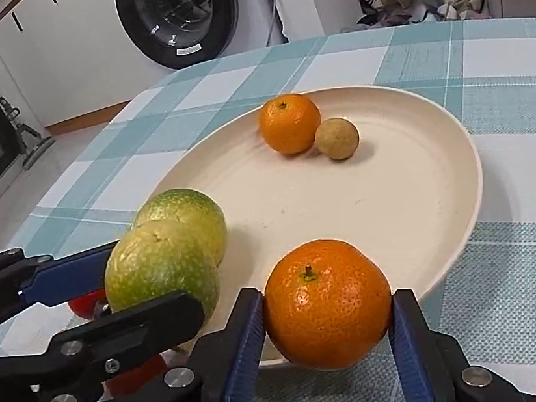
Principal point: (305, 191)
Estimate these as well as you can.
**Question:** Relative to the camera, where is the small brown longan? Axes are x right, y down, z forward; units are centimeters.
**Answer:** (0.7, -4.0, 23.4)

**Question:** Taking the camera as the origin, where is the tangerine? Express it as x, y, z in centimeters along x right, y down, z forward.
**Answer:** (-2.3, -5.1, 24.5)

